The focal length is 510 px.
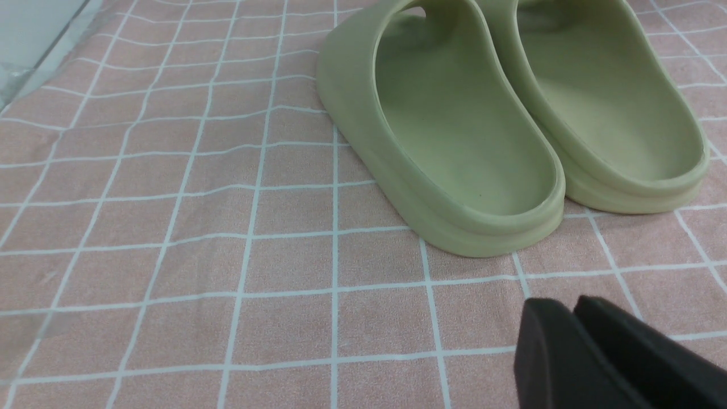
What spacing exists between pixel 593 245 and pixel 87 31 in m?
0.467

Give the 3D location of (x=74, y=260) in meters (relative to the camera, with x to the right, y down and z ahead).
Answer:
(-0.163, 0.028, 0.288)

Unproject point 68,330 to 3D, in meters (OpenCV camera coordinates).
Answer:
(-0.147, 0.059, 0.256)

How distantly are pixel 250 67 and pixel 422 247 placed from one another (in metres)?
0.236

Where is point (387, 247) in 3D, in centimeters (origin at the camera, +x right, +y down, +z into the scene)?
(1.2, 2.0, 28.4)

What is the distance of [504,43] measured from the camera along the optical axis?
1.068ft

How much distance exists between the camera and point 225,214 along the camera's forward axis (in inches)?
12.09

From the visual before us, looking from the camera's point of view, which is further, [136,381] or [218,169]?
[218,169]

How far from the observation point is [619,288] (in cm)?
25.9

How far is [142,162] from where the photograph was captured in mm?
346

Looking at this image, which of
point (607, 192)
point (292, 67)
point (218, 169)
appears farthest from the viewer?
point (292, 67)

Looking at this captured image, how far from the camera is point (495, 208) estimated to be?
0.905ft

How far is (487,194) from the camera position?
0.284m

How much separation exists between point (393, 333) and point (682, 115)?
0.213 meters

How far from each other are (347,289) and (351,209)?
5.8 cm

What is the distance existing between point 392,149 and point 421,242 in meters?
0.054

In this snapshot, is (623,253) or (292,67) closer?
(623,253)

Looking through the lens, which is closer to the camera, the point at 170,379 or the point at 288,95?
the point at 170,379

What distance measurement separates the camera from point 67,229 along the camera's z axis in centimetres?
30.5

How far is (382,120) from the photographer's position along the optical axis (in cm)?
29.3

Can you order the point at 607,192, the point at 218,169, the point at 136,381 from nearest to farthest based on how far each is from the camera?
the point at 136,381 → the point at 607,192 → the point at 218,169

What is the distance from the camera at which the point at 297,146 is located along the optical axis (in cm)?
34.8

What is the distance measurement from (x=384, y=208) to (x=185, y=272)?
117mm
